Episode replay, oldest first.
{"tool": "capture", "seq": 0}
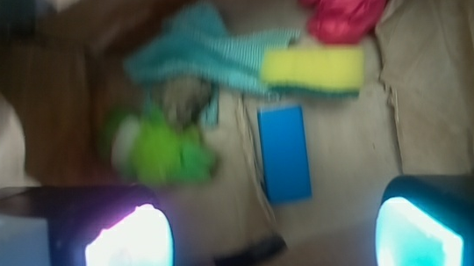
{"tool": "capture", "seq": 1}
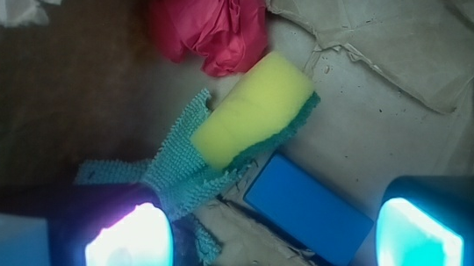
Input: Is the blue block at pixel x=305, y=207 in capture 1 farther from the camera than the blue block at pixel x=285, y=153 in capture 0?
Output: no
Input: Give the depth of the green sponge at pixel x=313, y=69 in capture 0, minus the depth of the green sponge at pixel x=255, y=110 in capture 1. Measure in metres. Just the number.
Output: 0.051
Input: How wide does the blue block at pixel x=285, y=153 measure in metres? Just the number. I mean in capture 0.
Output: 0.029
